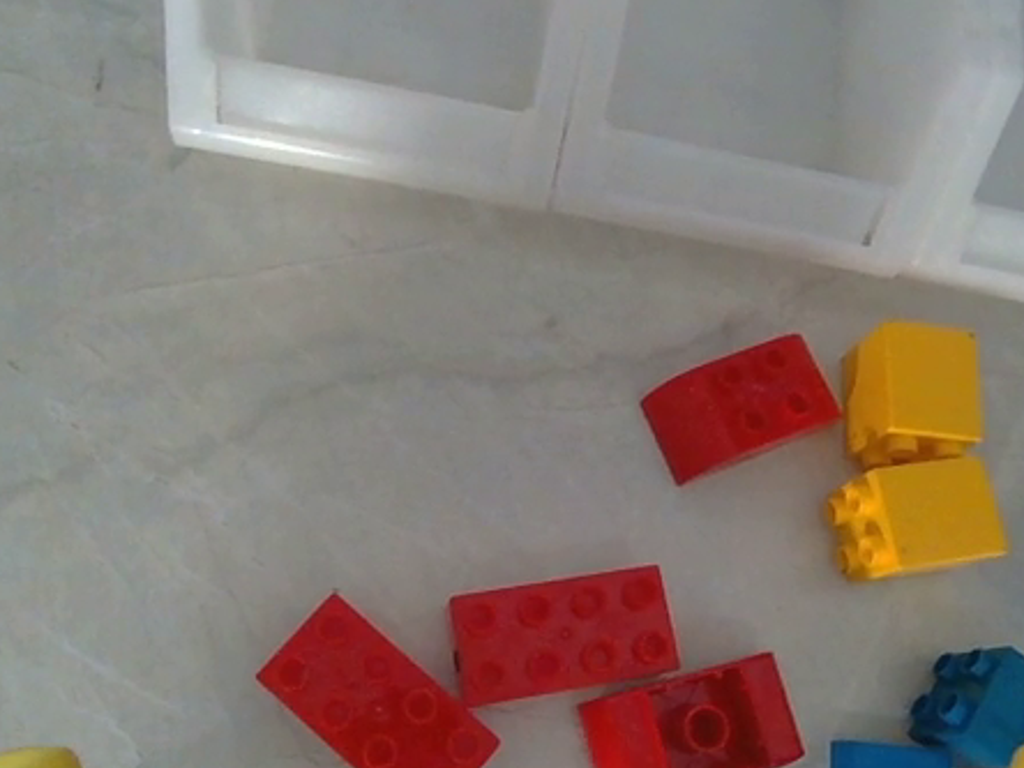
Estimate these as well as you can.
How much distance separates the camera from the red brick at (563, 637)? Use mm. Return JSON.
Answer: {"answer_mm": 262}
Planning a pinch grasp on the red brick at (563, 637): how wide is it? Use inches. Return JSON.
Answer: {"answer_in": 1.3}
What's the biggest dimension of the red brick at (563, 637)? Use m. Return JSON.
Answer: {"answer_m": 0.065}
